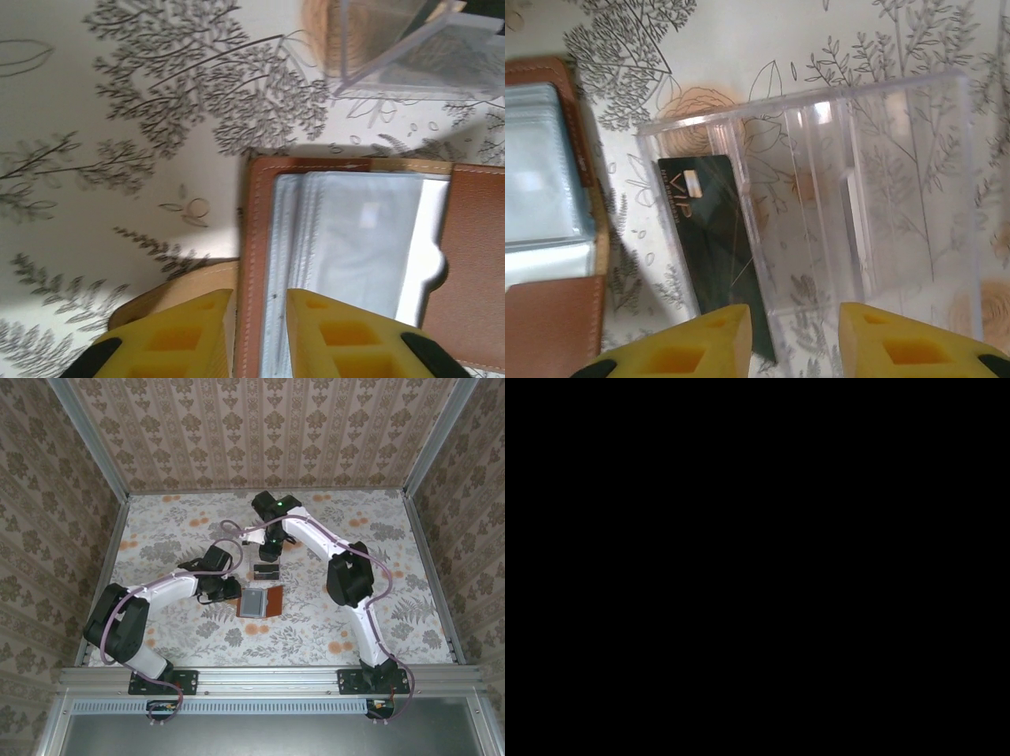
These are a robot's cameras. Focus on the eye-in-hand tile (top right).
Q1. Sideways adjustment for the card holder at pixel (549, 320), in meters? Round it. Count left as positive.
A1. 0.11

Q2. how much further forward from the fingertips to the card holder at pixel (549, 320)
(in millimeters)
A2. 43

